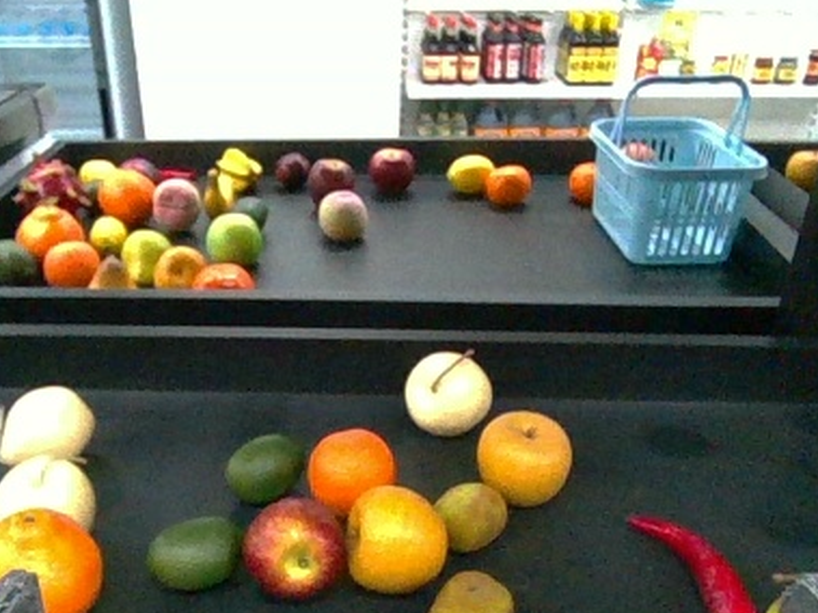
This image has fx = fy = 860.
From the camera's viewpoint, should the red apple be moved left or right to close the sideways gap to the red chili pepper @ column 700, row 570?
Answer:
right
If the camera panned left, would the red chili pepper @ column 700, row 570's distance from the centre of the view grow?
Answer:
yes
